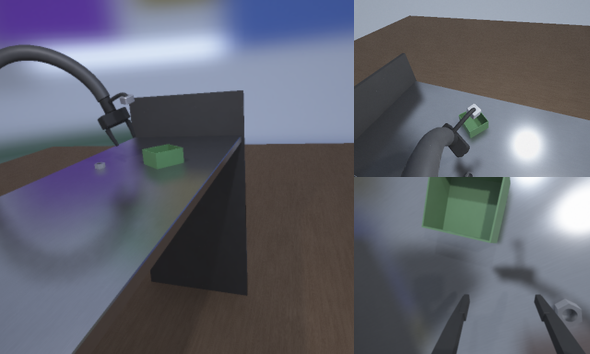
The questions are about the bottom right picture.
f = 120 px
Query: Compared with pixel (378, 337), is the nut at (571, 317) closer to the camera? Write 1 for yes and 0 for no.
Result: 1
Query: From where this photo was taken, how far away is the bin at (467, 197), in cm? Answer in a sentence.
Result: The depth of the bin at (467, 197) is 21.4 centimetres.
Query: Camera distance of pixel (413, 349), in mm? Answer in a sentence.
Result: Pixel (413, 349) has a depth from the camera of 319 millimetres.
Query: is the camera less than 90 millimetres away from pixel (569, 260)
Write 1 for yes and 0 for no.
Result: 0
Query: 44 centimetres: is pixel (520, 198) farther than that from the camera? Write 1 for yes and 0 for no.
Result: 0
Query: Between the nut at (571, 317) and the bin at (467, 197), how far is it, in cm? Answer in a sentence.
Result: The bin at (467, 197) and the nut at (571, 317) sit about 26.2 centimetres from each other.
